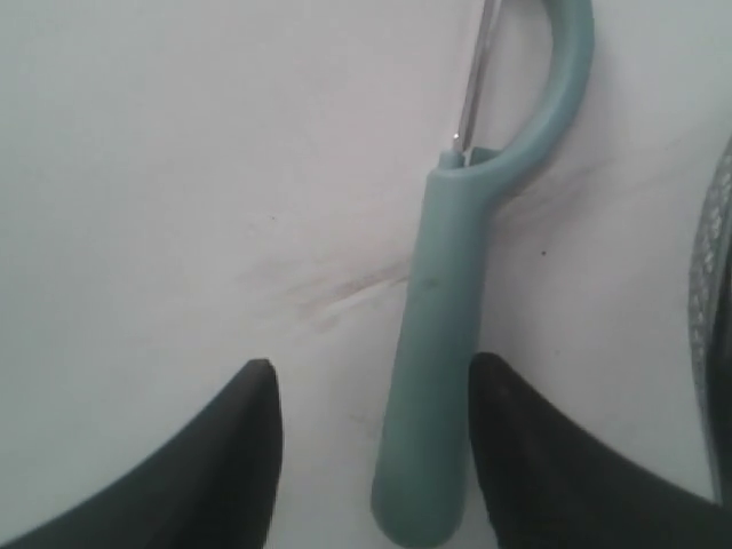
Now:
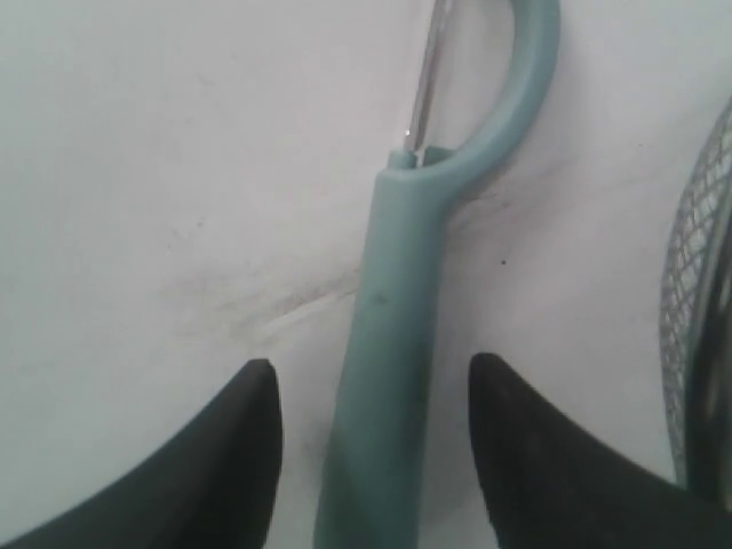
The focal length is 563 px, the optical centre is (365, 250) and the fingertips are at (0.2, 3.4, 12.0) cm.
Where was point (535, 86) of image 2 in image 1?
[573, 89]
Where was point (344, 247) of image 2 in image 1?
[399, 239]
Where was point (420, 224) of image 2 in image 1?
[467, 217]
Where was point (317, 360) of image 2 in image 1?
[373, 340]
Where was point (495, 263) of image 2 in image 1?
[536, 254]
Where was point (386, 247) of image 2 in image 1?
[436, 237]
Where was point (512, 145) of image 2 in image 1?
[552, 145]
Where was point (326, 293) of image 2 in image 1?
[382, 279]
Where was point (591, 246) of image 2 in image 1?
[626, 240]
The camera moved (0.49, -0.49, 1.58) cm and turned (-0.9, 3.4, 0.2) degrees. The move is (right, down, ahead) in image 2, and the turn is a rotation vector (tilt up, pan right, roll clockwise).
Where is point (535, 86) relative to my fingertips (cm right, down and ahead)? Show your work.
Match in image 1: (573, 89)
Lens distortion: small
Without the rotation = (573, 89) rotated by (0.9, -3.4, -0.2) degrees = (536, 82)
Shift in y = 82 - 86 = -4 px, too small to triangulate
Depth ~ 12.8 cm
Right of the camera = (x - centre x) * depth / focal length = (535 - 365) * 12.8 / 563 = 3.9 cm
Down from the camera = (y - centre y) * depth / focal length = (86 - 250) * 12.8 / 563 = -3.7 cm
From the fingertips = (right, down, depth) - fingertips = (3.9, -3.7, 12.8) - (0.2, 3.4, 12.0) = (3.7, -7.1, 0.8) cm
Would closing now pinch that exact spot? no
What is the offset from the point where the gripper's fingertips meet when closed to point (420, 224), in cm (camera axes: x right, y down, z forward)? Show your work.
Match in image 1: (467, 217)
Lens distortion: small
Without the rotation = (467, 217) rotated by (0.9, -3.4, -0.2) degrees = (433, 208)
Shift in y = 208 - 224 = -16 px
Pixels from centre = 208 - 250 = -42 px
Depth = (focal length * move down - pixels from centre * move ahead) / shift = (563 * (-0.49) - (-42) * 1.58) / (-16) = (-275.87 - (-66.36)) / (-16) = -209.51 / (-16) = 13.1 cm
Right of the camera = (x - centre x) * depth / focal length = (420 - 365) * 13.1 / 563 = 1.3 cm
Down from the camera = (y - centre y) * depth / focal length = (224 - 250) * 13.1 / 563 = -0.6 cm
From the fingertips = (right, down, depth) - fingertips = (1.3, -0.6, 13.1) - (0.2, 3.4, 12.0) = (1.1, -4.0, 1.1) cm
Would closing now pinch that exact spot? no
